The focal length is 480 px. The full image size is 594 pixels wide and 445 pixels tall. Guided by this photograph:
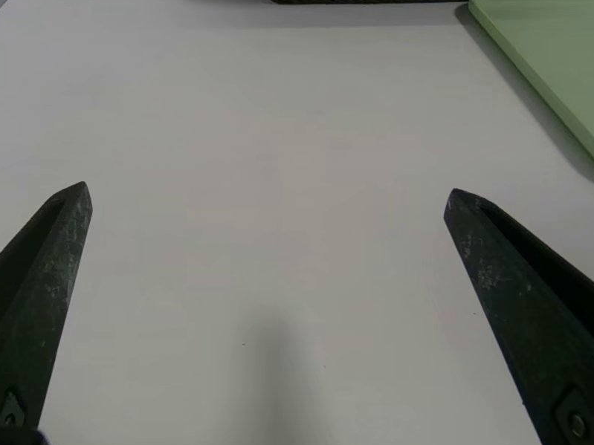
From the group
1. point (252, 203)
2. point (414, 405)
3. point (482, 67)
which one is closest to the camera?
point (414, 405)

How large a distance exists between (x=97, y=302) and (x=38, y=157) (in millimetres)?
121

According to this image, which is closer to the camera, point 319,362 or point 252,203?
point 319,362

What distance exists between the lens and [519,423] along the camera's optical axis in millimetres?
186

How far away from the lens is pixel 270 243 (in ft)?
0.776

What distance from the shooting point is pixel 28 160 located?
0.267 metres

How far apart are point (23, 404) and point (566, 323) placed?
3.57 inches

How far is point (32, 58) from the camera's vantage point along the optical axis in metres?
0.353

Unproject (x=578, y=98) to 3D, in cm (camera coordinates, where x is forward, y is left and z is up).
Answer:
(34.3, -18.4, 8.2)

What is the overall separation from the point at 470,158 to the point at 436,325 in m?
0.122

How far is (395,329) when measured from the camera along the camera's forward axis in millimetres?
208

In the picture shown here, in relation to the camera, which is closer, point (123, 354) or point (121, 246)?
point (123, 354)

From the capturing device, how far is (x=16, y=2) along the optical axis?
16.85 inches

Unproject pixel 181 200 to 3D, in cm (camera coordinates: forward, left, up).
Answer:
(25.2, 6.3, 1.2)

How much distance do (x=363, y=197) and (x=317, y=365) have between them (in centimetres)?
10.4

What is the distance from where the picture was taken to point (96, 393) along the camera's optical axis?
0.577ft

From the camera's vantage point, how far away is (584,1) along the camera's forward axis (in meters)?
0.454

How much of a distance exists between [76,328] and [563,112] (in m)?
0.307

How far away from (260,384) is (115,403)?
5.6 cm

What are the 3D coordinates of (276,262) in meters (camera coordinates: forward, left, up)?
(0.229, 0.010, -0.019)

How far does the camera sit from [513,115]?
0.330 metres

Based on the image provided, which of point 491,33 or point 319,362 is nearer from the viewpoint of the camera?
point 319,362

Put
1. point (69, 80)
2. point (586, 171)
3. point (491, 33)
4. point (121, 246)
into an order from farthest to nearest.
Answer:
point (491, 33) > point (69, 80) > point (586, 171) > point (121, 246)
